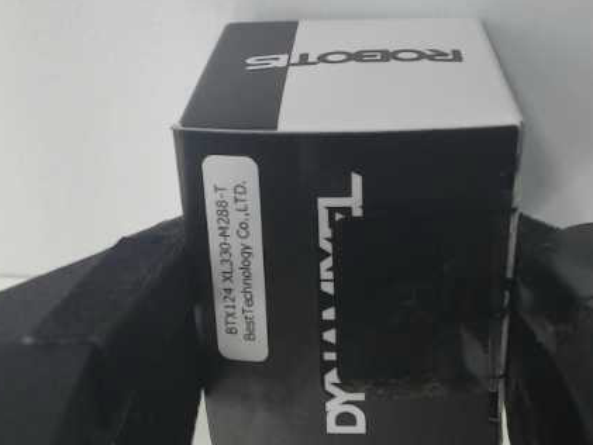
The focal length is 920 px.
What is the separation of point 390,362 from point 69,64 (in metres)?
0.091

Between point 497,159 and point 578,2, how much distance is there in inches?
2.34

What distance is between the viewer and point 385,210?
124 millimetres

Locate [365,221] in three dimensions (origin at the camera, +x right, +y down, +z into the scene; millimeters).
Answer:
(9, 0, 125)

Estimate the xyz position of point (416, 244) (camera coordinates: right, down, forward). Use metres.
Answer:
(0.017, 0.003, 0.126)

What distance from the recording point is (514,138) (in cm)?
11.8

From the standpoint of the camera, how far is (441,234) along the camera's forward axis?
12.5 cm

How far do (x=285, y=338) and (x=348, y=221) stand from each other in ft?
0.072

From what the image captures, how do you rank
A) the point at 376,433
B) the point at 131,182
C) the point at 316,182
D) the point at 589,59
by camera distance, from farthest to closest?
the point at 131,182, the point at 589,59, the point at 376,433, the point at 316,182

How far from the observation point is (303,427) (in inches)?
5.67

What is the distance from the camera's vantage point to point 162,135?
7.37 inches

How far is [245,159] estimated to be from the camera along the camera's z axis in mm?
122

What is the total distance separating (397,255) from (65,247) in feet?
0.330

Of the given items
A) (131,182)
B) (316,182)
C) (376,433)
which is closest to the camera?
(316,182)

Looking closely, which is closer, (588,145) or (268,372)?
(268,372)

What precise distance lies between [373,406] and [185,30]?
81mm

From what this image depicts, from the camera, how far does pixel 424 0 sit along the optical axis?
167 mm

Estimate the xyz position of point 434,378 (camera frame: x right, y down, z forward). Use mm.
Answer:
(21, 23, 137)

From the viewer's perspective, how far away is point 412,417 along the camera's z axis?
141 millimetres

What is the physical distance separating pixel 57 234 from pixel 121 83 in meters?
0.040

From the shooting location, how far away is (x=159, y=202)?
19.5cm

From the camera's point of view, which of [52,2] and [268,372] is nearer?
[268,372]

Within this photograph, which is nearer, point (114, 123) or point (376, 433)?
point (376, 433)
